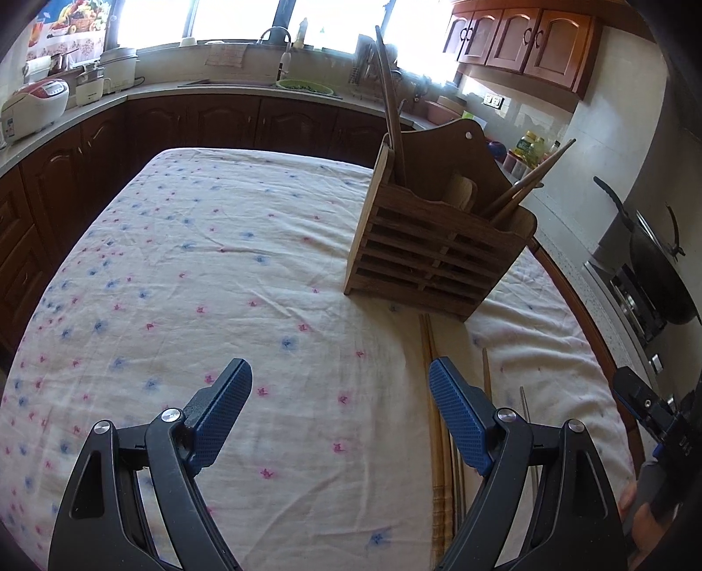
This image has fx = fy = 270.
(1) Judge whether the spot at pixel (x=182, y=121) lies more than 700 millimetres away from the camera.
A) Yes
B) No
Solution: A
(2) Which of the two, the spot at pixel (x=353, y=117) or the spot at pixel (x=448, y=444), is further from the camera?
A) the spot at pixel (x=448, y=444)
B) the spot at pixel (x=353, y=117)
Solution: B
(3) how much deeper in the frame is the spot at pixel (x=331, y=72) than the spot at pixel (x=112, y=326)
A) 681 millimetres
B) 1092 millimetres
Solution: B
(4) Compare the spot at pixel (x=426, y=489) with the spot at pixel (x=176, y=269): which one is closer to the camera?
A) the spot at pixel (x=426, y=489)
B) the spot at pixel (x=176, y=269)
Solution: A
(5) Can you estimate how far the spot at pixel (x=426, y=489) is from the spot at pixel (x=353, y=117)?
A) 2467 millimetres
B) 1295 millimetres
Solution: B
